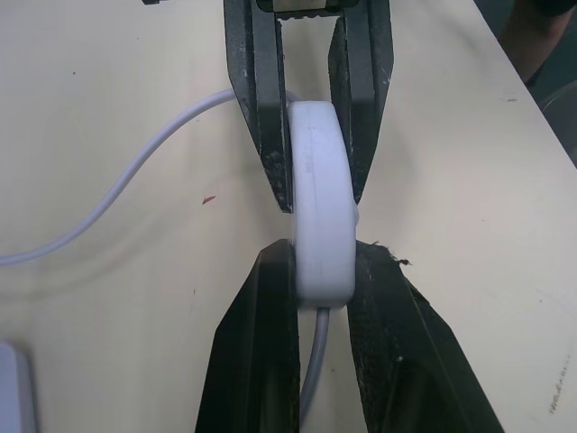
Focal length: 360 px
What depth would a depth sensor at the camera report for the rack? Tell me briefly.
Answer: This image doesn't seem to have a rack in it.
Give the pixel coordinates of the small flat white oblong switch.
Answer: (319, 211)
